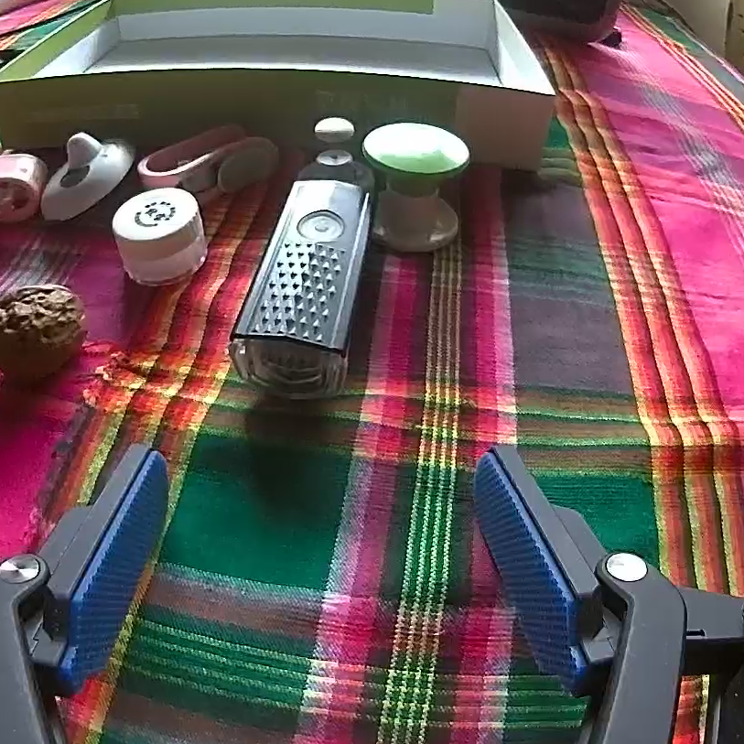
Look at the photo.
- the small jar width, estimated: 2.6 centimetres.
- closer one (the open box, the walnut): The walnut.
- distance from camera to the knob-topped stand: 16.3 centimetres.
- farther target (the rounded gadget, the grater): The rounded gadget.
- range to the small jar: 15.5 centimetres.
